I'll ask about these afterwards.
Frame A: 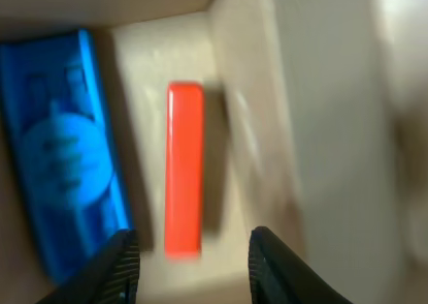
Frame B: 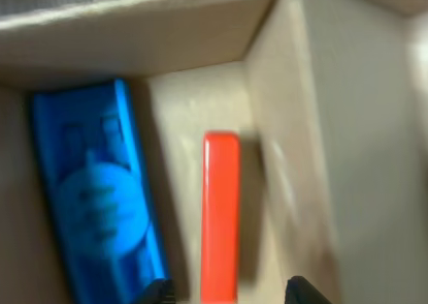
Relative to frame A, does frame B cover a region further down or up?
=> Up.
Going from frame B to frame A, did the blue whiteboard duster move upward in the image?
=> Yes.
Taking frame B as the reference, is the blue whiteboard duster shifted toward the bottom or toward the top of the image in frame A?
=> Toward the top.
